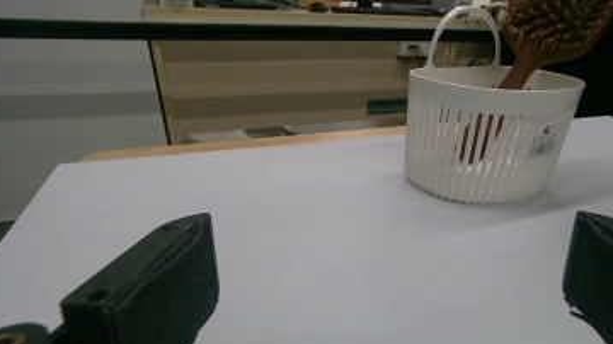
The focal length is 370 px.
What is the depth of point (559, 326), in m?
0.204
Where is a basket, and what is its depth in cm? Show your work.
Location: (489, 145)
Endpoints: (409, 83), (562, 140)
Apparent size = sqrt((562 - 409)^2 + (140 - 83)^2) = 163 px
Physical size: about 14.0 cm
Distance = focal length * physical size / apparent size = 370 * 14.0 / 163 = 31.8 cm
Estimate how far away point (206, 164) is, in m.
0.389
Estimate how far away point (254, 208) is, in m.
0.308
